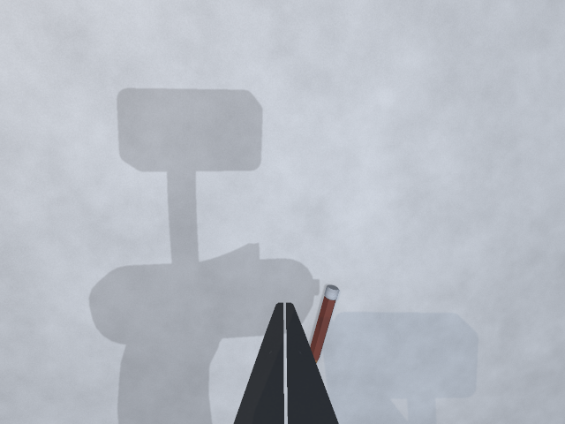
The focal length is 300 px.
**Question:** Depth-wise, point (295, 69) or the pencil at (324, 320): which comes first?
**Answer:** point (295, 69)

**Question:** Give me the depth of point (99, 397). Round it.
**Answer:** 25 centimeters

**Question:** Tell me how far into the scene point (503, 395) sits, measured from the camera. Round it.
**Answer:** 30 centimeters

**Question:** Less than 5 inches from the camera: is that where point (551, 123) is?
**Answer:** no

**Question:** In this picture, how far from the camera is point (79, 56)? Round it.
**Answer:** 19 centimeters

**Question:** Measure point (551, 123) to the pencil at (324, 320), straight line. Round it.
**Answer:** 24 centimeters

